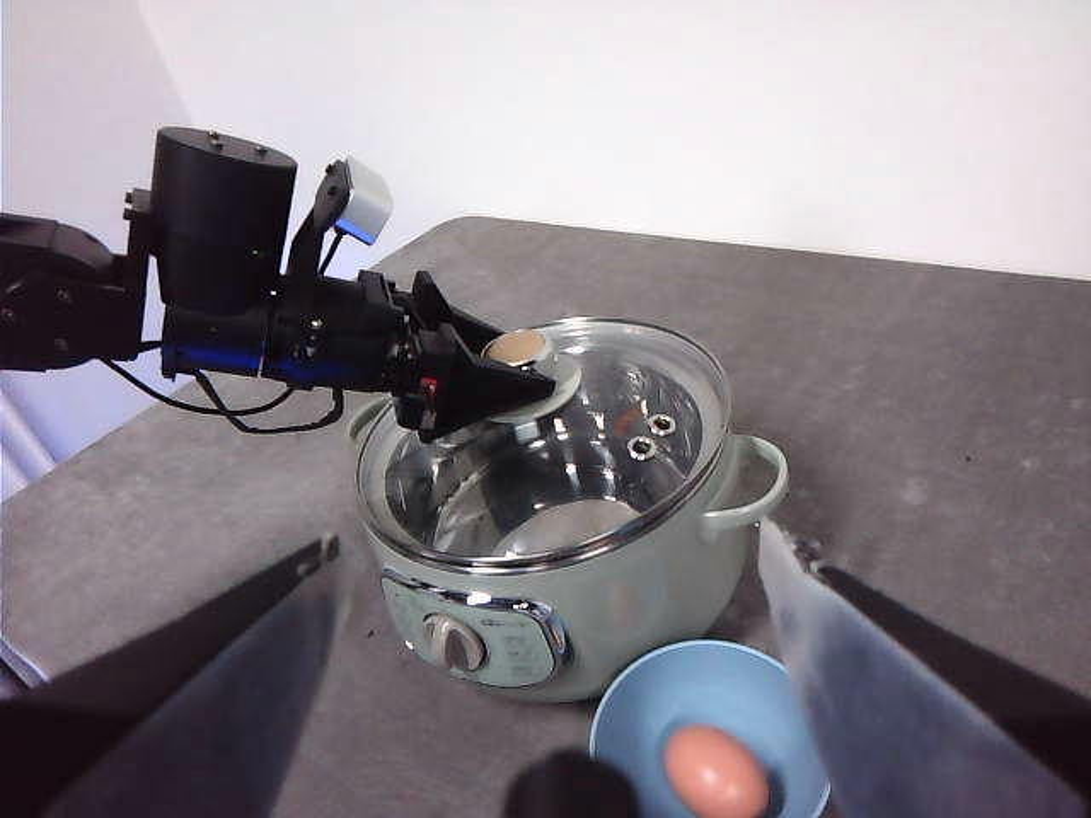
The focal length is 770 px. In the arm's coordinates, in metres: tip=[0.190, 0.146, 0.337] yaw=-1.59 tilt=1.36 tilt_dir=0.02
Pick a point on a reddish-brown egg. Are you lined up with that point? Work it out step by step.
Reddish-brown egg: pixel (713, 774)
Going straight down, the gripper lands: below the image
Gap right in the image ≈ 0.040 m
Gap up in the image ≈ 0.125 m
Image right, in the arm's axes = (cos(yaw), sin(yaw)) = (cos(-1.59), sin(-1.59)) = (-0.019, -1.000)
Image up, in the arm's axes = (-sin(yaw), cos(yaw)) = (1.000, -0.019)
Move = gap right · image right + gap up · image up = 0.040 · (-0.019, -1.000) + 0.125 · (1.000, -0.019) = (0.124, -0.042) m
New position = tip + move = (0.190, 0.146) + (0.124, -0.042) = (0.314, 0.104) m
Distance to move = √(0.124² + (-0.042)²) = 0.131 m
Lined up (within 0.02 m)? 0.131 ≥ 0.02, so no
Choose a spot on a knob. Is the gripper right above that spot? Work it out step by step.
Knob: pixel (456, 648)
Going straight down, the gripper lands: below the image
Gap right in the image ≈ -0.090 m
Gap up in the image ≈ 0.181 m
Image right, in the arm's axes = (cos(yaw), sin(yaw)) = (cos(-1.59), sin(-1.59)) = (-0.019, -1.000)
Image up, in the arm's axes = (-sin(yaw), cos(yaw)) = (1.000, -0.019)
Move = gap right · image right + gap up · image up = -0.090 · (-0.019, -1.000) + 0.181 · (1.000, -0.019) = (0.183, 0.087) m
New position = tip + move = (0.190, 0.146) + (0.183, 0.087) = (0.373, 0.233) m
Distance to move = √(0.183² + 0.087²) = 0.203 m
Lined up (within 0.02 m)? 0.203 ≥ 0.02, so no
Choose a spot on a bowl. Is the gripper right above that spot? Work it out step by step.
Bowl: pixel (713, 682)
Going straight down, the gripper lands: below the image
Gap right in the image ≈ 0.048 m
Gap up in the image ≈ 0.177 m
Image right, in the arm's axes = (cos(yaw), sin(yaw)) = (cos(-1.59), sin(-1.59)) = (-0.019, -1.000)
Image up, in the arm's axes = (-sin(yaw), cos(yaw)) = (1.000, -0.019)
Move = gap right · image right + gap up · image up = 0.048 · (-0.019, -1.000) + 0.177 · (1.000, -0.019) = (0.176, -0.051) m
New position = tip + move = (0.190, 0.146) + (0.176, -0.051) = (0.366, 0.095) m
Distance to move = √(0.176² + (-0.051)²) = 0.183 m
Lined up (within 0.02 m)? 0.183 ≥ 0.02, so no
